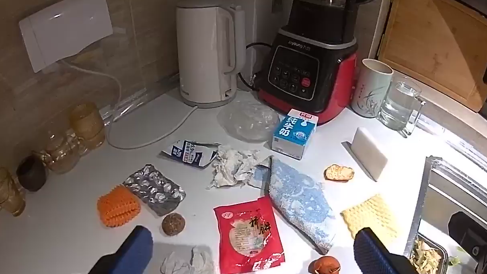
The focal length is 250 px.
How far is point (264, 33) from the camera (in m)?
0.57
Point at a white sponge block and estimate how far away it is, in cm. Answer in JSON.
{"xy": [365, 147], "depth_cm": 45.9}
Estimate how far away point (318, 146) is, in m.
0.51
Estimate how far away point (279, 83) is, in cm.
54.7
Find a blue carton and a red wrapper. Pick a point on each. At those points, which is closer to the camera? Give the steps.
Blue carton: at (293, 133), depth ≈ 46.9 cm
Red wrapper: at (249, 244), depth ≈ 35.0 cm
Depths: 35.0 < 46.9
Closer: red wrapper
